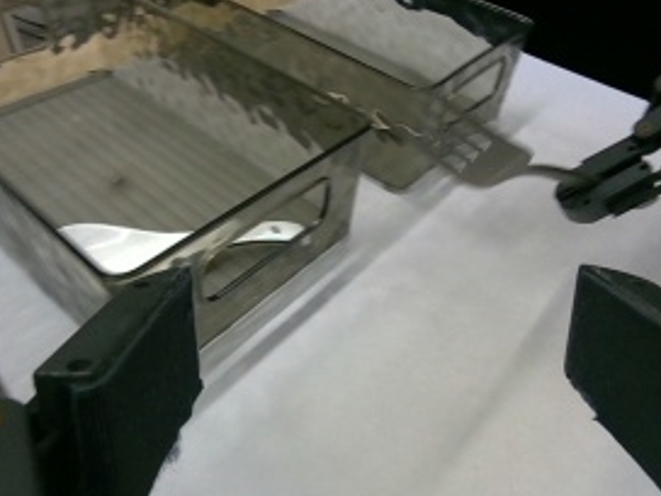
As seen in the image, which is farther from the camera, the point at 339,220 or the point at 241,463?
the point at 339,220

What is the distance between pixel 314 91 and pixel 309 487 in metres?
0.195

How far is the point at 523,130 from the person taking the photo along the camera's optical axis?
0.419 m

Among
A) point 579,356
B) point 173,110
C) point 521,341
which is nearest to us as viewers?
point 579,356

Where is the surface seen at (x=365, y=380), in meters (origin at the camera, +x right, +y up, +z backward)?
(0.017, -0.063, -0.250)

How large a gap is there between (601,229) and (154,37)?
32.3 centimetres

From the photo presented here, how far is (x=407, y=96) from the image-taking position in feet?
0.991

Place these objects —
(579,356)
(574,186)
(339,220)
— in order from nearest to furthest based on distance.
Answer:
(579,356), (574,186), (339,220)

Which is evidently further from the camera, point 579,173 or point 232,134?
point 232,134

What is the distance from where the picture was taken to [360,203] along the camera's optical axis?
34.0 centimetres

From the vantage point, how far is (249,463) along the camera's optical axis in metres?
0.219

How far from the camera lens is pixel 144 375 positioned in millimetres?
76

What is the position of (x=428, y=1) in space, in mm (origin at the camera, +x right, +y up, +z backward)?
(79, 198, -425)

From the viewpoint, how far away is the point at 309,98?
288 mm

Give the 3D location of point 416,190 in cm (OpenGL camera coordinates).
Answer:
(5.8, 3.8, -35.4)

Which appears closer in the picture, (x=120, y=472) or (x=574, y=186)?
(x=120, y=472)

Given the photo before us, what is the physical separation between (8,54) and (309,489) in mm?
347

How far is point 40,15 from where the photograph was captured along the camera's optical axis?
1.211 feet

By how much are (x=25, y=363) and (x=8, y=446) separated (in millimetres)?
214

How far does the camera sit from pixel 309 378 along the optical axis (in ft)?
0.816

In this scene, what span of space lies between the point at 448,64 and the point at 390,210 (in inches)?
6.85

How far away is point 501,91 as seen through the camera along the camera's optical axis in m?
0.401

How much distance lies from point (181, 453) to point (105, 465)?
0.548 ft
